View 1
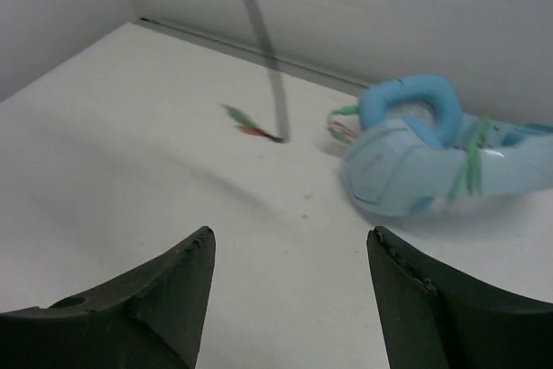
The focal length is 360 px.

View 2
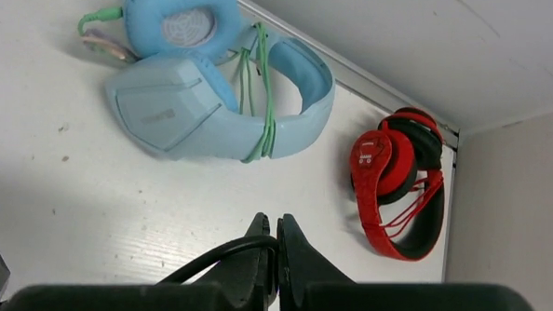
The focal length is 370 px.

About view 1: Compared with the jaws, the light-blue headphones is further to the right in the image.
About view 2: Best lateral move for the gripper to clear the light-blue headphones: right.
